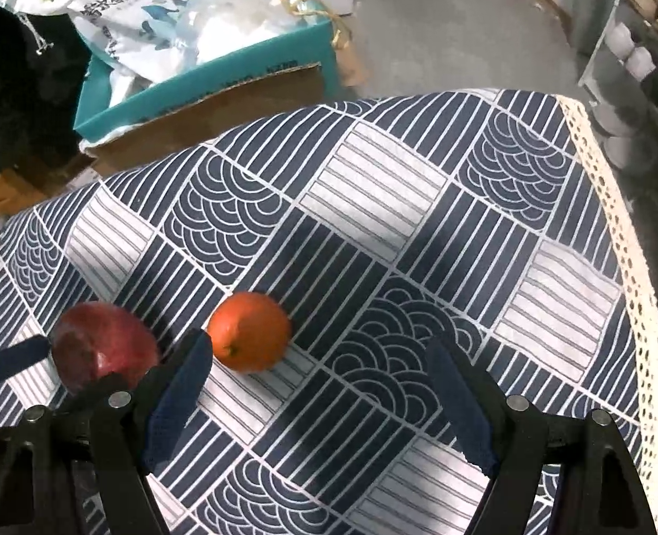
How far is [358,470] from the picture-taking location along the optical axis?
6.51 inches

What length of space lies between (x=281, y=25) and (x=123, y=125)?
229 mm

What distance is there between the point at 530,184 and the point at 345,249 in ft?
0.450

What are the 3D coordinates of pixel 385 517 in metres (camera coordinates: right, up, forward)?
(0.035, -0.152, 0.153)

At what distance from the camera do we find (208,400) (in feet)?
0.618

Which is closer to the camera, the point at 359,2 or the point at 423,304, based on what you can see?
the point at 423,304

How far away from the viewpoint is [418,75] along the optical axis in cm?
73.3

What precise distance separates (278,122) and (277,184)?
46 millimetres

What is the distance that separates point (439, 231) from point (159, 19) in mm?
421

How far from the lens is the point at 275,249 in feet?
0.677

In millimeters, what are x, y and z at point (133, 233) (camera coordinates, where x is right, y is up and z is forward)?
(-147, 24, 212)

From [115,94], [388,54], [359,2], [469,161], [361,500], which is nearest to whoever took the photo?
[361,500]

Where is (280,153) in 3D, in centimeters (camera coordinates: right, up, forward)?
(-3.2, 7.6, 20.8)

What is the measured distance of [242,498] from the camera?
0.543ft

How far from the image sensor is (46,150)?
0.506 meters

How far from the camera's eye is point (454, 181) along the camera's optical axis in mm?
200

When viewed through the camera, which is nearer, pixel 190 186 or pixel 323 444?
pixel 323 444

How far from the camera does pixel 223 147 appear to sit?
0.682ft

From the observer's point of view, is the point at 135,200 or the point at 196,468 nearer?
the point at 196,468

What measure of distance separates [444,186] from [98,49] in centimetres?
46.9

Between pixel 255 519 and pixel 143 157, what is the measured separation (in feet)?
1.452

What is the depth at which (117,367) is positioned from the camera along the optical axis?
0.147 meters

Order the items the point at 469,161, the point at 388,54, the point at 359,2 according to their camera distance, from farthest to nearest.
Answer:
1. the point at 359,2
2. the point at 388,54
3. the point at 469,161
